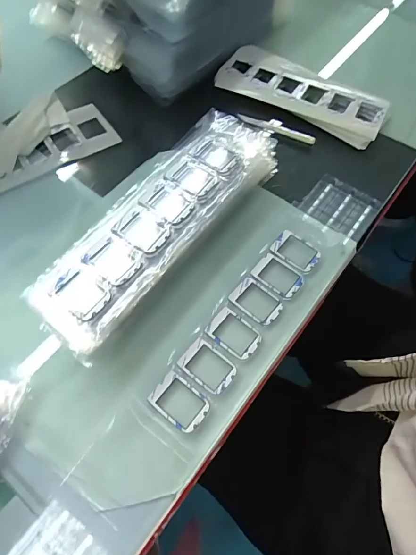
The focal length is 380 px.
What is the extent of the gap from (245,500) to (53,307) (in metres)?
0.395

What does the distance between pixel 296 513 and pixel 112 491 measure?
0.315 m

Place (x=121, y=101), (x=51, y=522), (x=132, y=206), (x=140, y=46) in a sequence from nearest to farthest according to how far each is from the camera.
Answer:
1. (x=51, y=522)
2. (x=132, y=206)
3. (x=140, y=46)
4. (x=121, y=101)

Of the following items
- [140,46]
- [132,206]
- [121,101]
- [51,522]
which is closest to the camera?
[51,522]

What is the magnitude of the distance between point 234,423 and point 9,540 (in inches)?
7.92

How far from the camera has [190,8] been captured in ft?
1.560

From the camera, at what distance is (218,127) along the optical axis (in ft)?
1.408

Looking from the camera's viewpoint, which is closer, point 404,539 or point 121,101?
point 404,539

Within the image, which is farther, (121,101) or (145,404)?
(121,101)

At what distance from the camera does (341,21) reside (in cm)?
79.5

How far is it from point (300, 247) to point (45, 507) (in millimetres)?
346

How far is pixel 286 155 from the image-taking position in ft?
1.587

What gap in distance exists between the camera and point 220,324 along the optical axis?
0.376 metres

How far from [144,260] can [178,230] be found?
0.046 meters

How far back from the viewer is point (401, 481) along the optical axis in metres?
0.338

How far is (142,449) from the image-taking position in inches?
12.76

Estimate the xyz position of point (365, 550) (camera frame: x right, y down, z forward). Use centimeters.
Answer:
(19.9, 34.4, 47.4)

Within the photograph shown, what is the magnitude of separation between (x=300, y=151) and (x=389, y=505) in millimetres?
405

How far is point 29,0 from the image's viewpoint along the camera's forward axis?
530 mm

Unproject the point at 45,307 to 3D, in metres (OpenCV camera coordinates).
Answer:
(-0.140, 0.026, 0.324)

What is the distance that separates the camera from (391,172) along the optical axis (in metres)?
0.505

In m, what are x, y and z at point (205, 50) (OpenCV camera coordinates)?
(-0.004, -0.391, 0.649)
